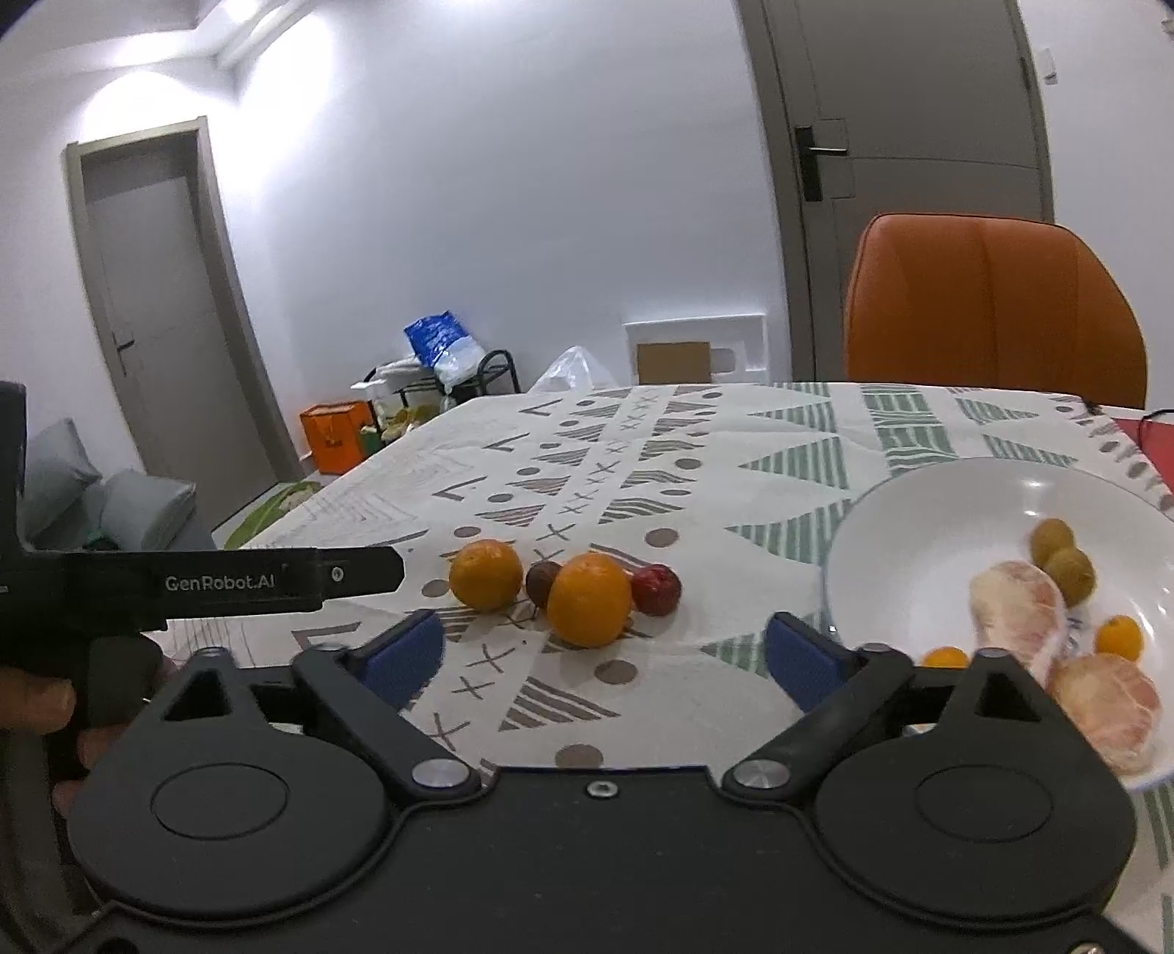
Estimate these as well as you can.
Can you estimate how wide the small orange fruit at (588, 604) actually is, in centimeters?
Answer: 3.7
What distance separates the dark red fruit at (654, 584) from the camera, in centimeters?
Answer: 25.4
